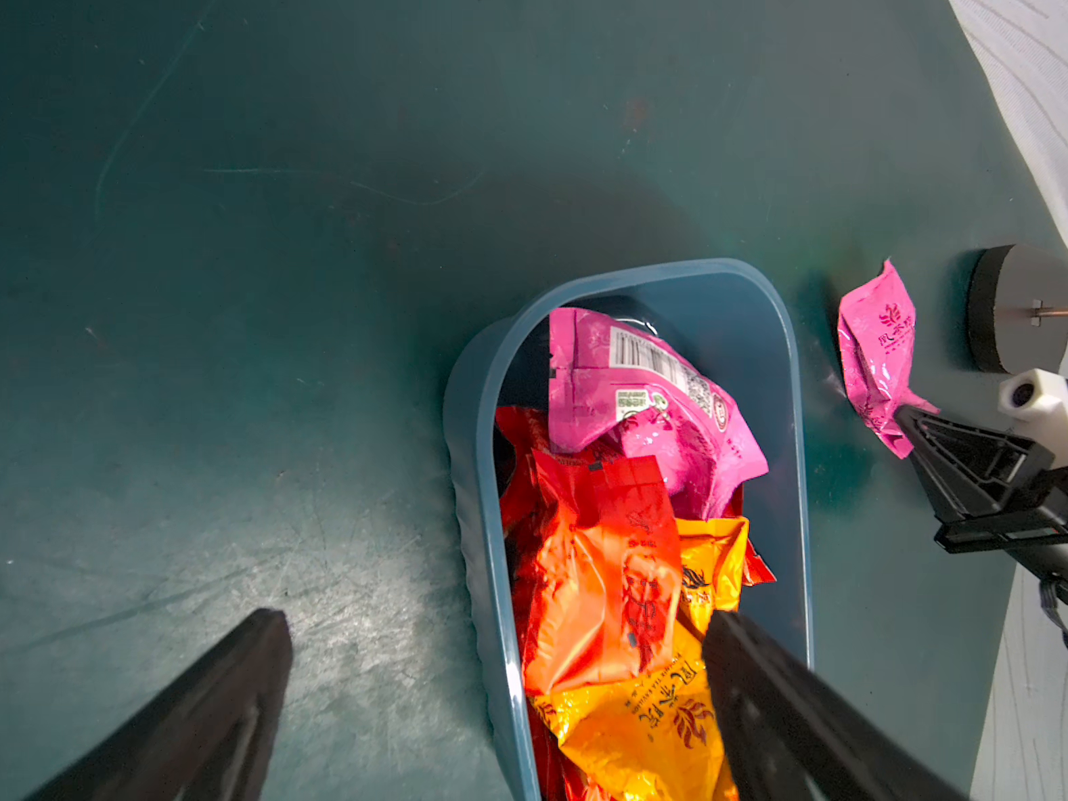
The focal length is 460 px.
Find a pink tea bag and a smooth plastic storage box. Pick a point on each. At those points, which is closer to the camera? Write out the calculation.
Pink tea bag: pixel (878, 314), depth ~ 31.6 cm
Smooth plastic storage box: pixel (715, 308), depth ~ 21.1 cm
Compare the depths: 21.1 < 31.6
Answer: smooth plastic storage box
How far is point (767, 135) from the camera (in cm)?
28.7
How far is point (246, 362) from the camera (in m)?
0.17
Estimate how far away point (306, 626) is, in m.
0.18
